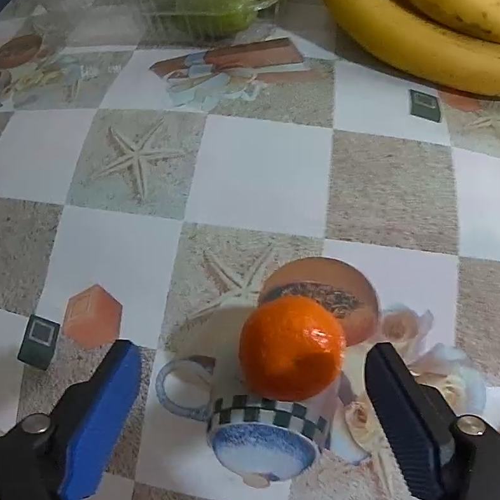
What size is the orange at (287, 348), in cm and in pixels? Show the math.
True span ≈ 3.8 cm
Endpoints: (239, 348), (343, 348)
Span in pixels = 343 − 239 = 104 px
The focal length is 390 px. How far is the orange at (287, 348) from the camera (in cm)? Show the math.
Depth = focal length × true span / span in pixels = 390 × 3.8 / 104 = 14.2 cm
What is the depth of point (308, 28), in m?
0.237
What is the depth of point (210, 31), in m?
0.224
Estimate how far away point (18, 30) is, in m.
0.264
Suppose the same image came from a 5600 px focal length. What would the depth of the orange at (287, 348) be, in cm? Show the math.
Depth = focal length × true span / span in pixels = 5600 × 3.8 / 104 = 204.6 cm
